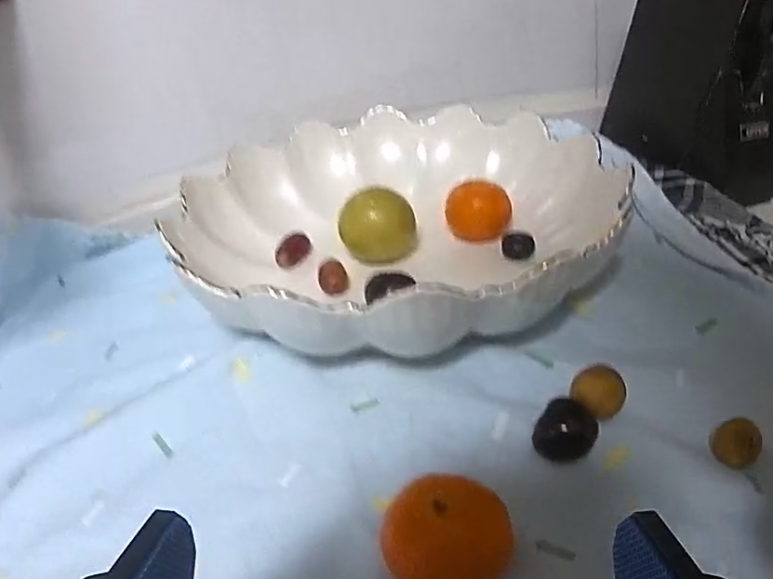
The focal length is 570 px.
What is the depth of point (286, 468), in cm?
24.3
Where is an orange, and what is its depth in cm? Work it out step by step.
Position in the image: (446, 534)
Edge pixels: (379, 538), (514, 538)
Size in the image = 514 - 379 = 135 px
Real size ≈ 4.6 cm
Distance = focal length × real size / size in the image = 570 × 4.6 / 135 = 19.4 cm
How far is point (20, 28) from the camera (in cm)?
29.4
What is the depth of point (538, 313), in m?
0.264
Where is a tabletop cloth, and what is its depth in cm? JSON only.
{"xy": [129, 435], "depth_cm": 26.5}
